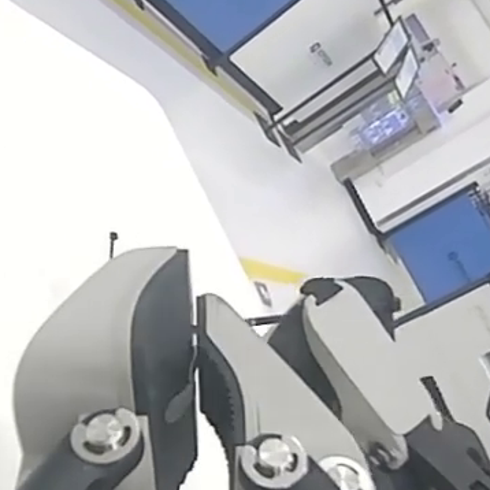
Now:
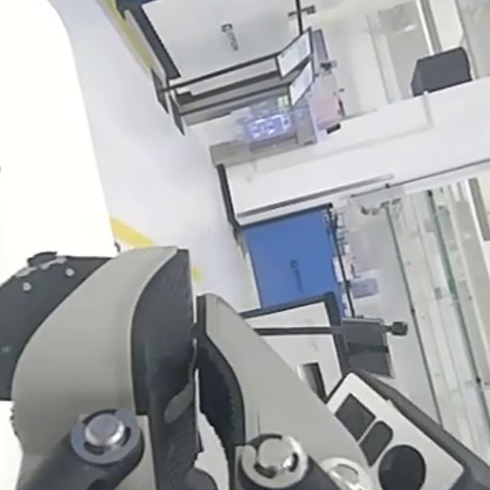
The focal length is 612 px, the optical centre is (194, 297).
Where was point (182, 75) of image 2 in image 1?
[284, 107]
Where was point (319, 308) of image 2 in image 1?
[485, 292]
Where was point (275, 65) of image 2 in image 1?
[374, 65]
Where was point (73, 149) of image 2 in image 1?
[188, 204]
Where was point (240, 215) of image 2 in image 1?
[379, 223]
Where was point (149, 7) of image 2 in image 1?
[237, 56]
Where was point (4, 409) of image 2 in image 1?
hidden
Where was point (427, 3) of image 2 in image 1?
out of view
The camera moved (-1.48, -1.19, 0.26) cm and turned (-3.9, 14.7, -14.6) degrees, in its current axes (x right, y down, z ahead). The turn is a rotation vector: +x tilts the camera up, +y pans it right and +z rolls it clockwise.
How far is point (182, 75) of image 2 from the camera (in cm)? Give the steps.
In image 1: (284, 107)
Lens distortion: small
With the camera's turn undone = (284, 107) rotated by (3.9, -14.7, 14.6) degrees = (179, 73)
Disparity in x = 179 - 182 = -3 px, too small to triangulate
Depth ≈ 393.4 cm
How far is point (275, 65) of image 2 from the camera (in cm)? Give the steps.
In image 1: (374, 65)
Lens distortion: small
With the camera's turn undone = (374, 65) rotated by (3.9, -14.7, 14.6) degrees = (272, 62)
Disparity in x = 272 - 275 = -3 px, too small to triangulate
Depth ≈ 384.4 cm
